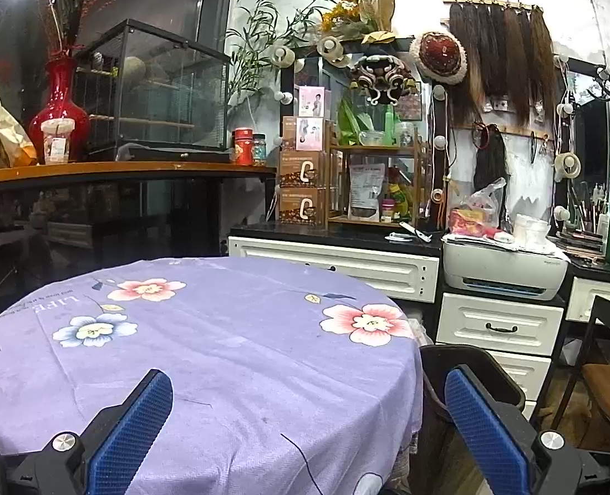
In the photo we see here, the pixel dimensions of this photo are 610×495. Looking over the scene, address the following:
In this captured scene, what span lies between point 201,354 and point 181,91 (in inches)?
53.36

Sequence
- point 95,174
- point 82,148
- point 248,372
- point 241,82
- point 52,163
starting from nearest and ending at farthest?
point 248,372
point 52,163
point 95,174
point 82,148
point 241,82

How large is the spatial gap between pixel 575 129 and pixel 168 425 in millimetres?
1549

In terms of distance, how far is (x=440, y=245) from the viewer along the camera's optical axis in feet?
3.389

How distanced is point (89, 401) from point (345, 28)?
1.580 meters

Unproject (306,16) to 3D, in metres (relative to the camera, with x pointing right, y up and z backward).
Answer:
(0.004, 1.121, -1.375)

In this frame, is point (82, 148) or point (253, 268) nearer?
point (253, 268)

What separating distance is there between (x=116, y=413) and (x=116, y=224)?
6.490 feet

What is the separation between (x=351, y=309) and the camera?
0.578 m

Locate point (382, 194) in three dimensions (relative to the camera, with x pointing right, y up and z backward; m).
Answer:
(0.300, 0.206, -1.285)

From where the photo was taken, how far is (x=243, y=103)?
65.51 inches

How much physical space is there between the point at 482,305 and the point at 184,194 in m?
1.540

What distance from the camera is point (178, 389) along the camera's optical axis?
323mm

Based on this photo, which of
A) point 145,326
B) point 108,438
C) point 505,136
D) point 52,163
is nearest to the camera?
point 108,438

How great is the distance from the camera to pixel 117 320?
0.490 metres

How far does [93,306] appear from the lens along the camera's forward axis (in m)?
0.539

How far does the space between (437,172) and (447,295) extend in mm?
526

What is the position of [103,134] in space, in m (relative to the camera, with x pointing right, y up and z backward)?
(-0.668, 0.390, -0.952)

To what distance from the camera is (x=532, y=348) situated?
0.904m

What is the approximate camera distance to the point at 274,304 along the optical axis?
0.594 meters

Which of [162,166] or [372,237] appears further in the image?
[372,237]

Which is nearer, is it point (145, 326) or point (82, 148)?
point (145, 326)

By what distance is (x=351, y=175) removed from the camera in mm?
1337
